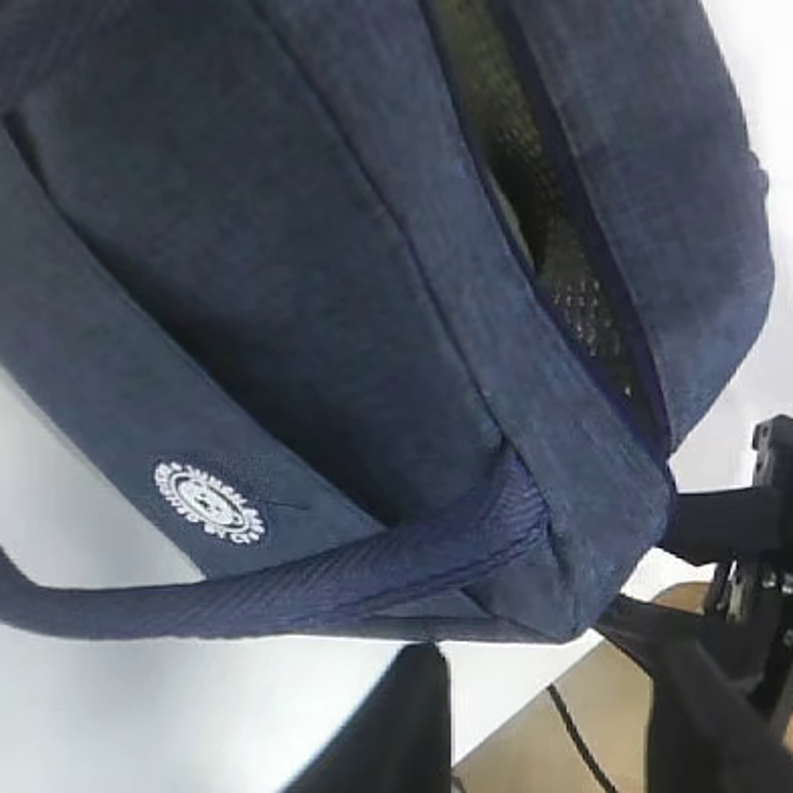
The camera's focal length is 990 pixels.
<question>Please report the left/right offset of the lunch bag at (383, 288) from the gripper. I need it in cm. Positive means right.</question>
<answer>-2.8</answer>
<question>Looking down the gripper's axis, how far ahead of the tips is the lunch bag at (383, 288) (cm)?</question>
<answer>6.1</answer>
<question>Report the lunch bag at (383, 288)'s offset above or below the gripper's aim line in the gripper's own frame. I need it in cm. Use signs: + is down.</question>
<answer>-4.3</answer>
